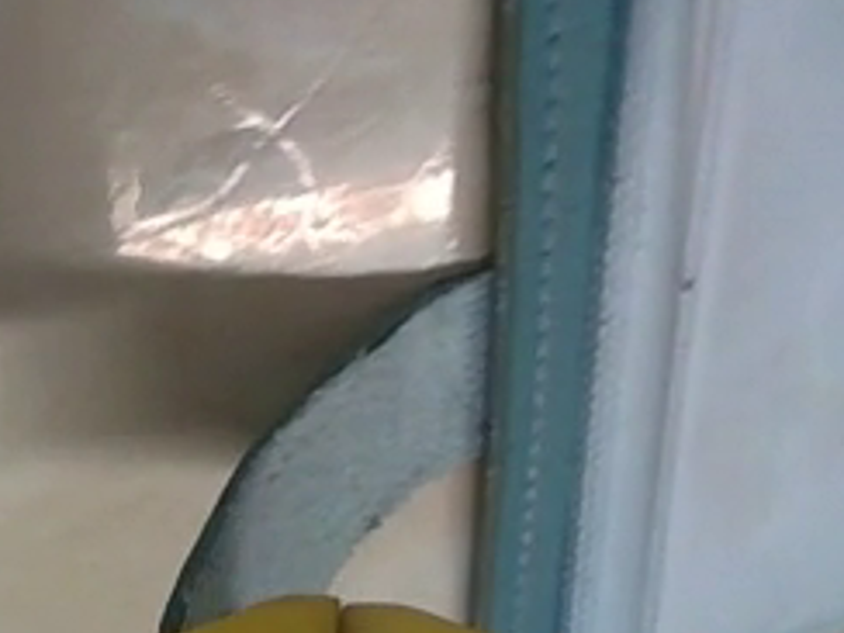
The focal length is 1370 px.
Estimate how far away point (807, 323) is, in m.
0.14
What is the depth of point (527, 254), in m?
0.12
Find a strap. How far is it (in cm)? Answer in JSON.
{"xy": [309, 489], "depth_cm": 13.0}
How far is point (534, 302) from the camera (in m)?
0.13
